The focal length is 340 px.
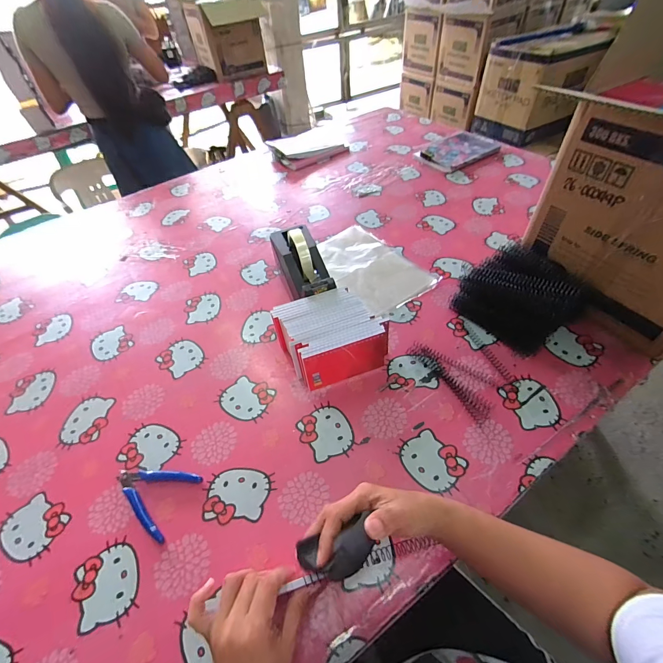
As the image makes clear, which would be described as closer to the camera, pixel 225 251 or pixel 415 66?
pixel 225 251

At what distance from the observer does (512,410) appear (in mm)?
491

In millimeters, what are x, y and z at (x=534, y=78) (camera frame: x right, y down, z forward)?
(927, -1151, 1611)

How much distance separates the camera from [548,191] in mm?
566

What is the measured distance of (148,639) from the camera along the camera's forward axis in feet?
1.132

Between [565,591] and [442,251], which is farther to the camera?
[442,251]

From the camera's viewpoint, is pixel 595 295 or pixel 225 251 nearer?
pixel 595 295

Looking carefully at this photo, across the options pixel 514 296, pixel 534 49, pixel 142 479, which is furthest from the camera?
pixel 534 49

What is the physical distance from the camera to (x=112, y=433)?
1.670 feet

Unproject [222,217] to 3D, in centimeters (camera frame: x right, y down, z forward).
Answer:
(-29.3, -30.4, 91.2)

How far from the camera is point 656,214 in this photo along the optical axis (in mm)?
463

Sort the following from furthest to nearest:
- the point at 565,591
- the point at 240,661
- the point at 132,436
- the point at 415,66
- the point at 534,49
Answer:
the point at 415,66
the point at 534,49
the point at 132,436
the point at 565,591
the point at 240,661

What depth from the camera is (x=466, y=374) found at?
53.6 centimetres

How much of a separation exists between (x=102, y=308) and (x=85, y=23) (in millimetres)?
1198

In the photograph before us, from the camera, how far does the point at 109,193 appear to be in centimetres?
217.8

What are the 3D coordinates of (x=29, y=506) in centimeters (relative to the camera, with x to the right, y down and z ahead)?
(-41.6, 24.3, 44.3)

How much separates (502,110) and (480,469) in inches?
77.68

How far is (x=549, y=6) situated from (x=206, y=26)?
1.750 meters

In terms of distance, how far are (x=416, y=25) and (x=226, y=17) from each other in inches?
43.70

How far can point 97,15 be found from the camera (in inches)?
47.44

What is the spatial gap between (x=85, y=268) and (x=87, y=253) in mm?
81

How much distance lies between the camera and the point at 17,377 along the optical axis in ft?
1.952

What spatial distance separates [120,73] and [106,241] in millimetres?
883
